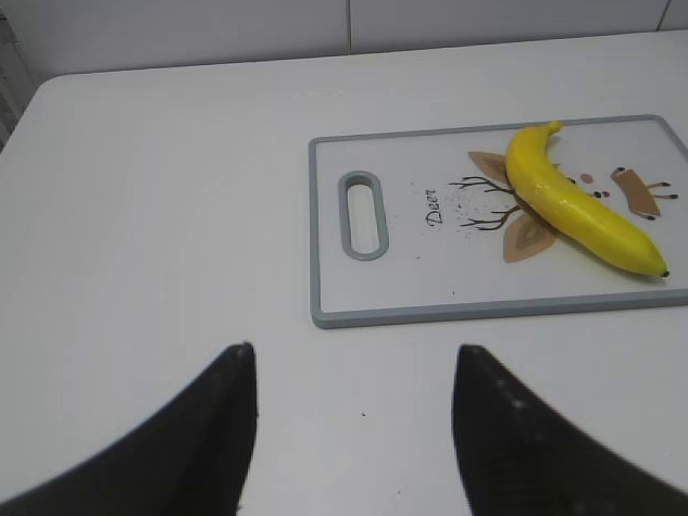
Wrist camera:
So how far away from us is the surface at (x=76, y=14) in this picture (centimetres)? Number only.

61.3

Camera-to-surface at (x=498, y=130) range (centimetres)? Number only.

55.0

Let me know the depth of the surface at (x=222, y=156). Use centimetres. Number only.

54.8

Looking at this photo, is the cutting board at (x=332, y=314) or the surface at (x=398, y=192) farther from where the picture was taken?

surface at (x=398, y=192)

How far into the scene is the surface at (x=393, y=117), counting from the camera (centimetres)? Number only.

58.0

